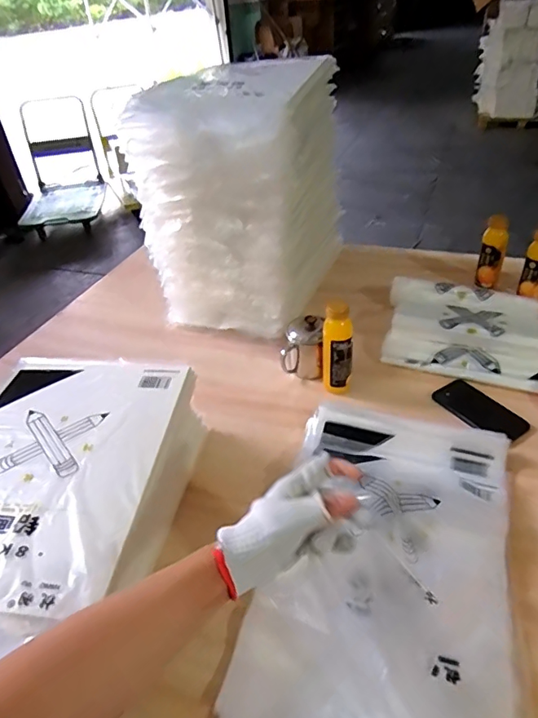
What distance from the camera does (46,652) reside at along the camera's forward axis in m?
0.336

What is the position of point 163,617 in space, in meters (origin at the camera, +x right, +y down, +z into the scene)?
(-0.081, 0.199, 0.376)

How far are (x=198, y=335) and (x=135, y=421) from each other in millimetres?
481

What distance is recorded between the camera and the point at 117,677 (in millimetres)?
356

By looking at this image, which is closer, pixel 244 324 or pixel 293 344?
pixel 293 344

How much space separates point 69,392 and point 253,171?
44.3cm

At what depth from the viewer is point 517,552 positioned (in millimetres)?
643

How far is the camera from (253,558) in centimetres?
40.8

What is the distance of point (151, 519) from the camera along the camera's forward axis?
1.997ft

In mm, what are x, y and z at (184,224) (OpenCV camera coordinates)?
(-152, -242, 880)

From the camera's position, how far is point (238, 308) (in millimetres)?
1005

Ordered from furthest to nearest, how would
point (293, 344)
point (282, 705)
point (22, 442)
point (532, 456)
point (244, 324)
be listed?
point (244, 324) > point (293, 344) > point (532, 456) > point (22, 442) > point (282, 705)

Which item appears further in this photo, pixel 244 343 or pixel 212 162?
pixel 244 343

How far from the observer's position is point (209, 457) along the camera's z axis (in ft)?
2.643

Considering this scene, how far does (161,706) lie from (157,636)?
20.3 centimetres

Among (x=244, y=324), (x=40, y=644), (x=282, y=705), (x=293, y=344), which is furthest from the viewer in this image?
(x=244, y=324)

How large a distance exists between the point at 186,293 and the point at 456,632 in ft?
2.488

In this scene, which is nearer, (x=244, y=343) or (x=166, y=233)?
(x=166, y=233)

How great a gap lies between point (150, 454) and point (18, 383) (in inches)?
10.50

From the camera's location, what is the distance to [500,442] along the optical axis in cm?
73.3

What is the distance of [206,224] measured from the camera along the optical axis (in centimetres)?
86.8

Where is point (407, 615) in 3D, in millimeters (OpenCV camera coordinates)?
(151, 281, 535)

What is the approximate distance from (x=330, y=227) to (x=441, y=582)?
0.829 meters
